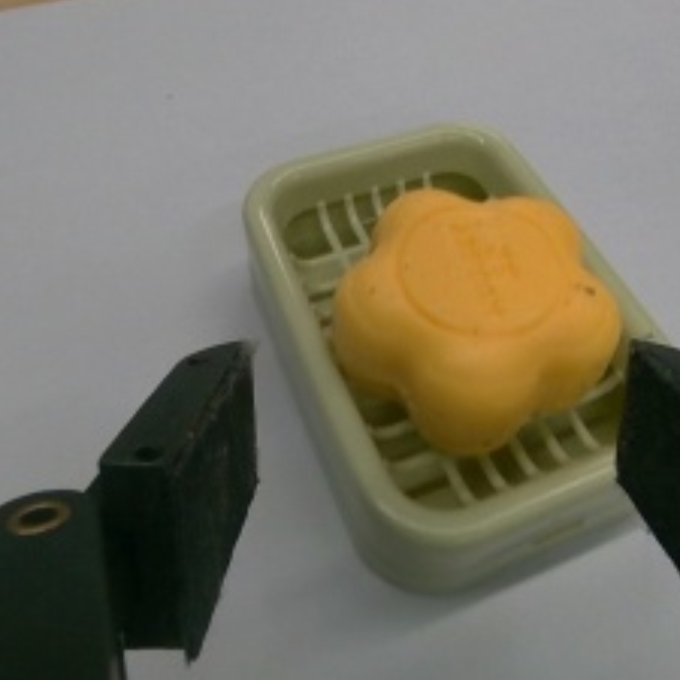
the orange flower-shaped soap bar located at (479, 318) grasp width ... 6 cm
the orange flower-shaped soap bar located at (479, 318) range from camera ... 15 cm
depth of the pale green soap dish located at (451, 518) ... 13 cm
